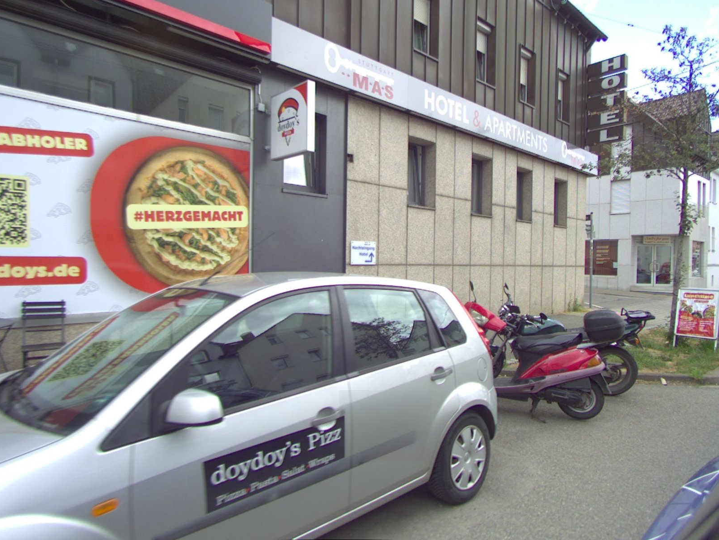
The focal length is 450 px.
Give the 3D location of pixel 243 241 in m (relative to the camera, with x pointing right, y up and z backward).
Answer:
(-1.70, 0.40, -6.48)

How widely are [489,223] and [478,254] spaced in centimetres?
81

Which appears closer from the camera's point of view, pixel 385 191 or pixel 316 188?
pixel 316 188

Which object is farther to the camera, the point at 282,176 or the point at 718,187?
the point at 718,187

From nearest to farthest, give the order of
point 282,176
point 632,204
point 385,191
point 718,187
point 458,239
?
point 282,176 → point 385,191 → point 458,239 → point 632,204 → point 718,187

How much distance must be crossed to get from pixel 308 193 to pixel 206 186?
1.72m

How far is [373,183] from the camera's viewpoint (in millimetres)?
8093

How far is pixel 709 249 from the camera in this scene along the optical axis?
25584mm

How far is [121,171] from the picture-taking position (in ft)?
17.4

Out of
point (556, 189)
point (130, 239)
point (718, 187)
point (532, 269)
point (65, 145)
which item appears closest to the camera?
point (65, 145)

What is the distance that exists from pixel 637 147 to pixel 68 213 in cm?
1028

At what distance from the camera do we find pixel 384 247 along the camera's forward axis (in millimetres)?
8307

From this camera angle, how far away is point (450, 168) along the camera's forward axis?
959 cm

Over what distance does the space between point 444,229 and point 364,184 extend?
95.3 inches

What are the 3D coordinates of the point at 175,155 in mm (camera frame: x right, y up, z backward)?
(-2428, 1451, -5757)

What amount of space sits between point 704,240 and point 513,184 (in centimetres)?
2084

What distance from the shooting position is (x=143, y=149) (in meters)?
5.47

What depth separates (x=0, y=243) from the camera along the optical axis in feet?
14.8

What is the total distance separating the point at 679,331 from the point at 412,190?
5660mm

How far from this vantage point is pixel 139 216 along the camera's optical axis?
17.9ft

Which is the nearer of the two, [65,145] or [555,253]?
[65,145]

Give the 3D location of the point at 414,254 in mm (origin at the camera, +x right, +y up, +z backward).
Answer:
(1100, 300, -8904)

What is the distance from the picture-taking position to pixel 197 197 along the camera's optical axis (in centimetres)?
598
